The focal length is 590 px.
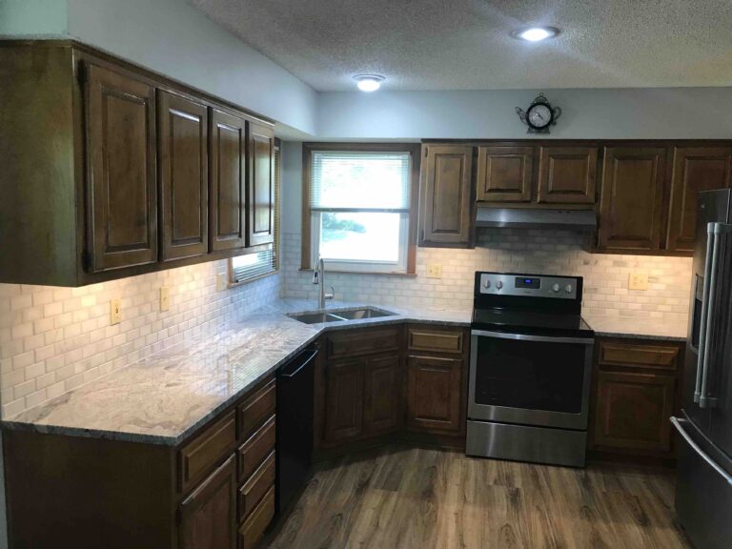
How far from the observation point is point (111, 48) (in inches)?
74.4

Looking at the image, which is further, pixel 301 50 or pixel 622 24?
pixel 301 50

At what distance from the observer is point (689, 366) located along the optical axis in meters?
3.01

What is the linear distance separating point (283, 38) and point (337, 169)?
1.62 meters

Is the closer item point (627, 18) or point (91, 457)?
point (91, 457)

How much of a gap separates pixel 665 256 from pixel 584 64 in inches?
59.9

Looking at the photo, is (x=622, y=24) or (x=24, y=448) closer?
(x=24, y=448)

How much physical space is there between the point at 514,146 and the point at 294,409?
225 cm

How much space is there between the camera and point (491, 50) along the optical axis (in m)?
2.89

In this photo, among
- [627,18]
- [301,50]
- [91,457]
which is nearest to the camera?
[91,457]

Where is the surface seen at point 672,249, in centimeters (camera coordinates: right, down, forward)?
(197, -16, 377)

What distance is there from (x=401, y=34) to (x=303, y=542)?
2440 mm

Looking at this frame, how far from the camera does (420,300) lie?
4.38 meters

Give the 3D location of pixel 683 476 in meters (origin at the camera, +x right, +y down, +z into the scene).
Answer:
(1.64, 1.04, 3.02)

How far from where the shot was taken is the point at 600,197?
3.82 meters

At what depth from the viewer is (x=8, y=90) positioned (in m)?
1.78

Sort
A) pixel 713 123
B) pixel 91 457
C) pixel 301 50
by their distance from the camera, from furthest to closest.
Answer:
pixel 713 123 → pixel 301 50 → pixel 91 457

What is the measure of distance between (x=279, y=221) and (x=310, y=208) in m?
0.25

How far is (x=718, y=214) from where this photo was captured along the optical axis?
2721mm

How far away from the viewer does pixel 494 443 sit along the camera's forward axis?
3811 millimetres

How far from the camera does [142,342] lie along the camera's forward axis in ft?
8.81

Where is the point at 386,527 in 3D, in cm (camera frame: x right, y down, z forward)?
(11, 130, 301)

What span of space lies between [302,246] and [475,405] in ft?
5.69
